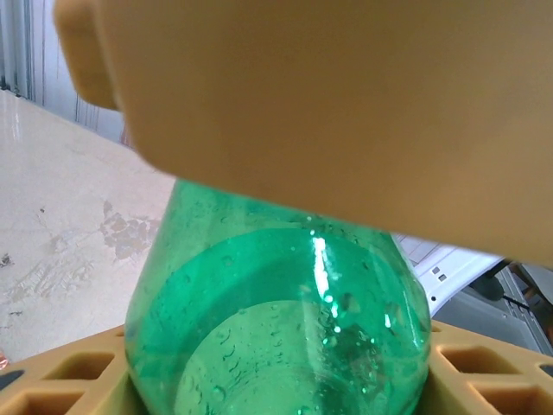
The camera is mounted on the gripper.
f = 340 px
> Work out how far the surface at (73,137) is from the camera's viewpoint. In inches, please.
24.5 inches.
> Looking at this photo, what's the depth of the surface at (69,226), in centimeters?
I'd say 48.4 centimeters.
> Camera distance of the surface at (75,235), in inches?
About 18.8 inches from the camera.
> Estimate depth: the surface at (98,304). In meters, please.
Maybe 0.420 meters.
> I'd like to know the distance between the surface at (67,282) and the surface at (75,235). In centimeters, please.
I'd say 7.8 centimeters.
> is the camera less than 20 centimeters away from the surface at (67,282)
nope
